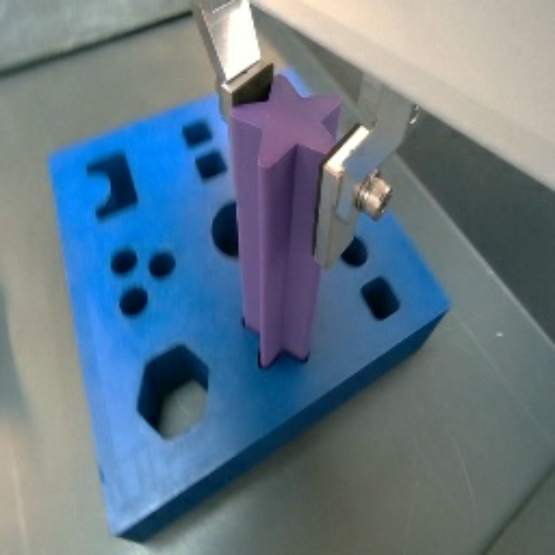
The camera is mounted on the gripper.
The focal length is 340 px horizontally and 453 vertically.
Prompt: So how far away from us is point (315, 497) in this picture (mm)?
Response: 220 mm

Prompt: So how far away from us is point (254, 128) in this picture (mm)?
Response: 122 mm

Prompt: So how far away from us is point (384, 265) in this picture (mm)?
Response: 241 mm

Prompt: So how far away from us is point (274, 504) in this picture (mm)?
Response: 217 mm

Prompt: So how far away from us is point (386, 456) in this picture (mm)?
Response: 233 mm

